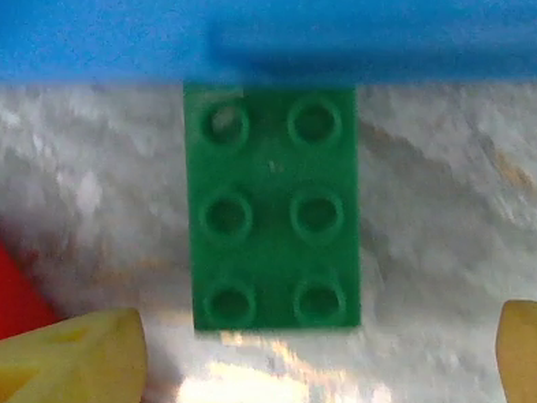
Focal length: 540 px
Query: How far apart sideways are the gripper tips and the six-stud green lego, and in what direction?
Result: Left by 9 mm.
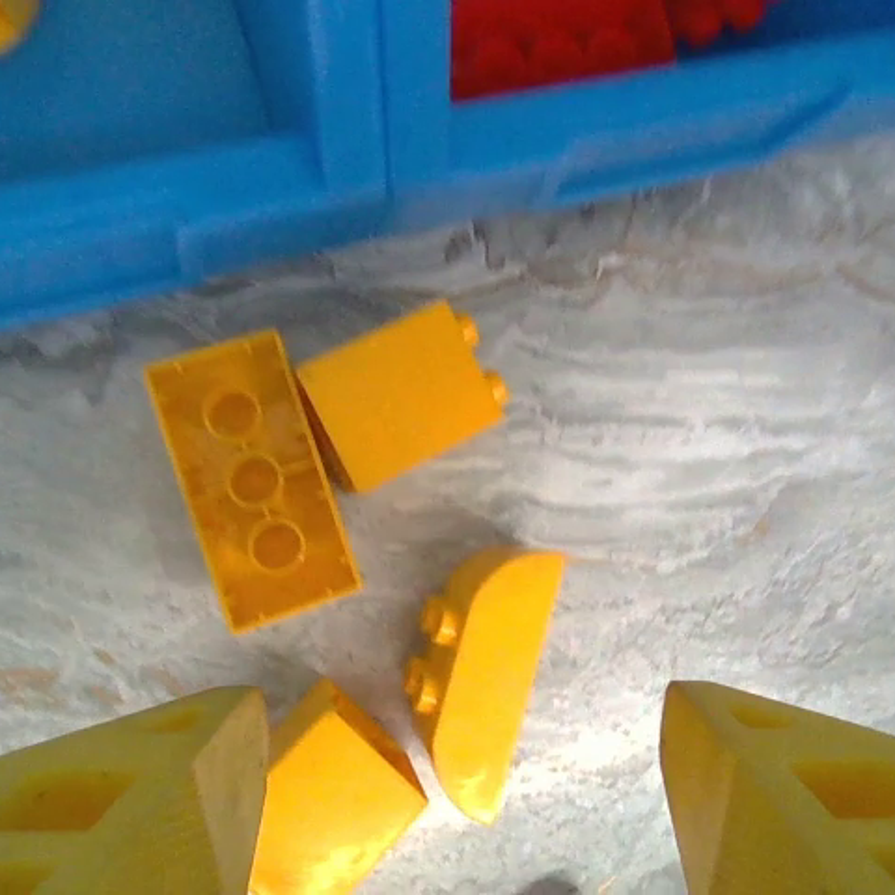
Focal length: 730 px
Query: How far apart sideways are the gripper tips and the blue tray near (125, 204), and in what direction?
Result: Left by 62 mm.
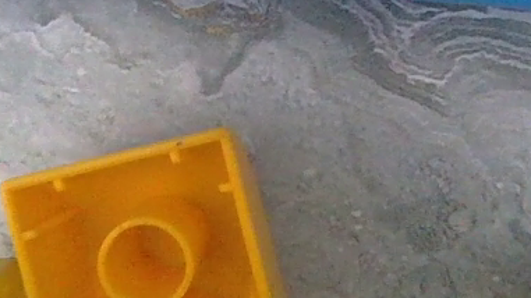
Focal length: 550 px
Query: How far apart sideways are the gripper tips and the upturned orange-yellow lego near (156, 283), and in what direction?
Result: Left by 19 mm.
